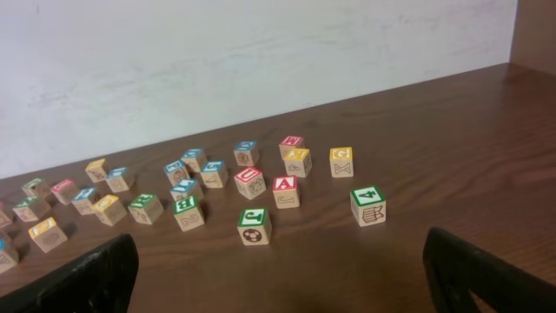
Suppose the block located at 367,198 gets carried past the cube located at 49,237 to its far side. Would it go right or left across the image? Answer in JSON. -> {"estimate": "left"}
If a plate must go to the left of both the block located at 367,198 and the cube located at 49,237 in the image, which one must it go beside, the cube located at 49,237 or the block located at 367,198? Answer in JSON. -> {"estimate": "the cube"}
